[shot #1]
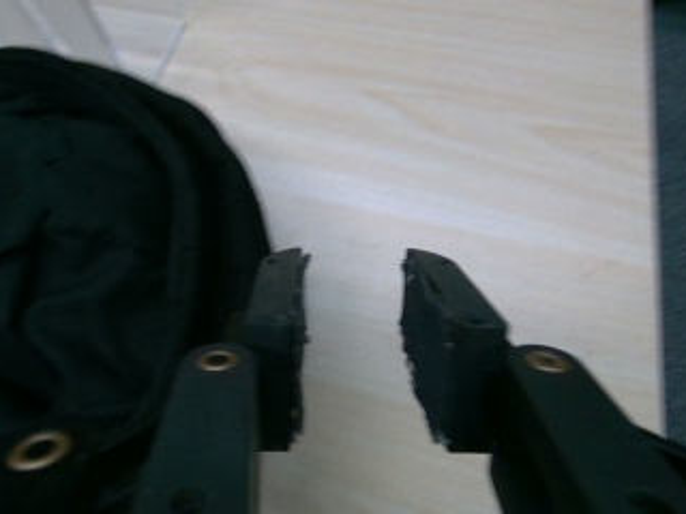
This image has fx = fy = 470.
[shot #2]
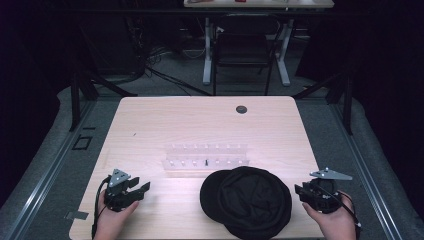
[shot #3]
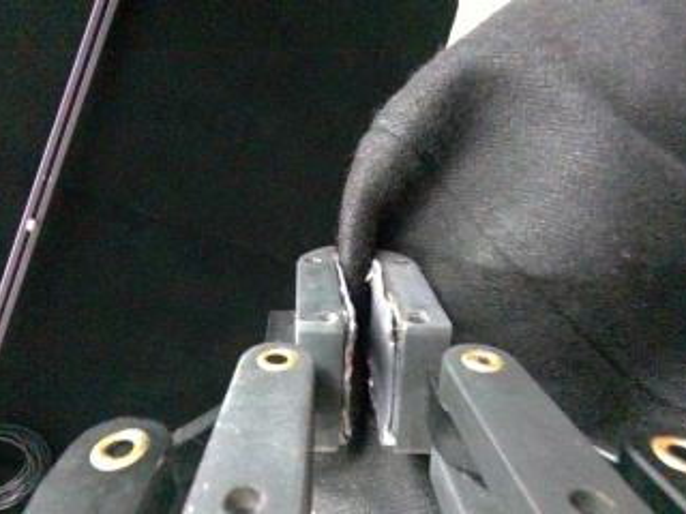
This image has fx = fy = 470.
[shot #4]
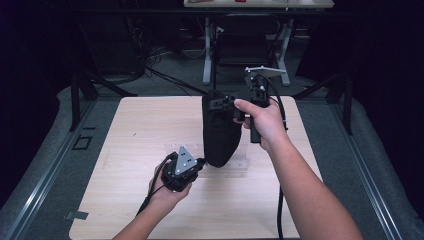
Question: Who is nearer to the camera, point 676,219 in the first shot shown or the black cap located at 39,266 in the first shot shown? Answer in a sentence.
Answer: Comparing point 676,219 in the first shot shown with the black cap located at 39,266 in the first shot shown, the nearer to the camera is the black cap located at 39,266 in the first shot shown.

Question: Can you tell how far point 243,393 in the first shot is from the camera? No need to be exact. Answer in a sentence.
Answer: Seen from the camera, point 243,393 in the first shot lies at a depth of 6 cm.

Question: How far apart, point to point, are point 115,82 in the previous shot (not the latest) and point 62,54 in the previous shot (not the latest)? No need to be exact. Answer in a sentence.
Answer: Point 62,54 in the previous shot (not the latest) lies at a distance from point 115,82 in the previous shot (not the latest) of about 11 cm.

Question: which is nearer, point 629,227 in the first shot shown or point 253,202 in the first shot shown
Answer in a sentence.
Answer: For point 629,227 in the first shot shown versus point 253,202 in the first shot shown, closer to the camera is point 253,202 in the first shot shown.

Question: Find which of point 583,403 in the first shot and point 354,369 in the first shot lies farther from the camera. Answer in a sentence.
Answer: Comparing point 354,369 in the first shot and point 583,403 in the first shot, the more distant object is point 354,369 in the first shot.

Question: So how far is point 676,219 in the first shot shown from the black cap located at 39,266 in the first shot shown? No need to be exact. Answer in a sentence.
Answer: The distance separating point 676,219 in the first shot shown and the black cap located at 39,266 in the first shot shown is roughly 111 cm.

